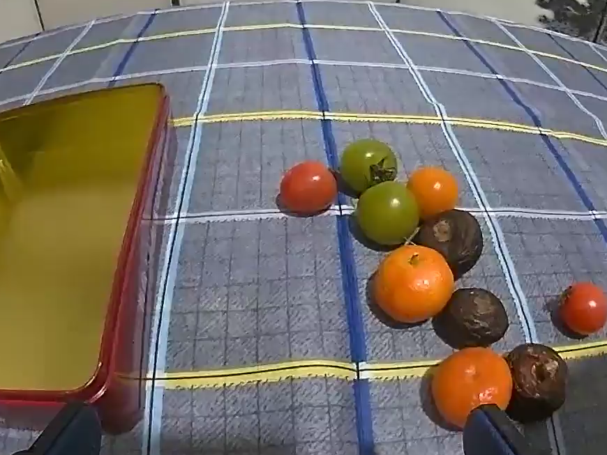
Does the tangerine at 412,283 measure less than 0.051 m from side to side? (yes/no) yes
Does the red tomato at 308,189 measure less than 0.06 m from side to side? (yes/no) yes
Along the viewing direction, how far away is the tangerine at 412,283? 19.9 cm
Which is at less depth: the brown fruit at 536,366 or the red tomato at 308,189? the brown fruit
